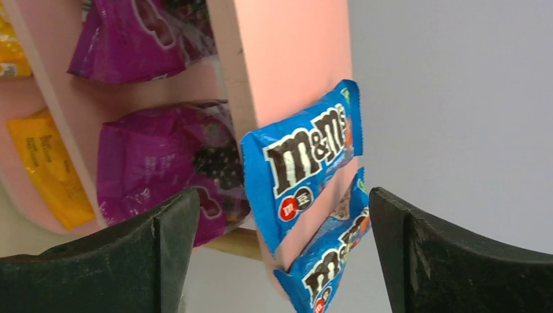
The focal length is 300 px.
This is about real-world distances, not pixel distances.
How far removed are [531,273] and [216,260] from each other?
55.1cm

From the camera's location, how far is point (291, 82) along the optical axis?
6.96 inches

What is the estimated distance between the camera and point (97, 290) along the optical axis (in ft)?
0.227

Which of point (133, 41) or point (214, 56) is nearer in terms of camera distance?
point (133, 41)

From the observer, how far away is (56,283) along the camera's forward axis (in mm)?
58

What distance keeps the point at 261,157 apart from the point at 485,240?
3.59 inches

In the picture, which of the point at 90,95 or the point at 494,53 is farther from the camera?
the point at 494,53

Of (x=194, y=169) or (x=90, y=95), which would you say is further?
(x=194, y=169)

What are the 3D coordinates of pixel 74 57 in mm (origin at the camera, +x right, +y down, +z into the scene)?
(-142, -69, 216)

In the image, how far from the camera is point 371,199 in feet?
0.468

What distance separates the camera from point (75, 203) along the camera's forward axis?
1.084ft

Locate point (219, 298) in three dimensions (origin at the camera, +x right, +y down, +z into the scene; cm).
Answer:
(-10.3, 25.9, 54.9)

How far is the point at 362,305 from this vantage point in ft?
1.408

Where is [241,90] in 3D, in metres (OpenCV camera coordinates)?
(-0.017, -0.031, 0.146)

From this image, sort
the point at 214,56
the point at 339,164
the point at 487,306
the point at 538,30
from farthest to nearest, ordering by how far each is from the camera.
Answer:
the point at 538,30
the point at 214,56
the point at 339,164
the point at 487,306

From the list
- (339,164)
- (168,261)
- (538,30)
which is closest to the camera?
(168,261)

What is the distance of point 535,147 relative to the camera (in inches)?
13.22

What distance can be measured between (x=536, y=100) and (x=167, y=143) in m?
0.400

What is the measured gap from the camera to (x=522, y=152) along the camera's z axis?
342mm

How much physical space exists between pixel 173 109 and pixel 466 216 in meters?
0.364

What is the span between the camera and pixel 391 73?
16.15 inches

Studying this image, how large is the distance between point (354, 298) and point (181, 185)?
0.313m
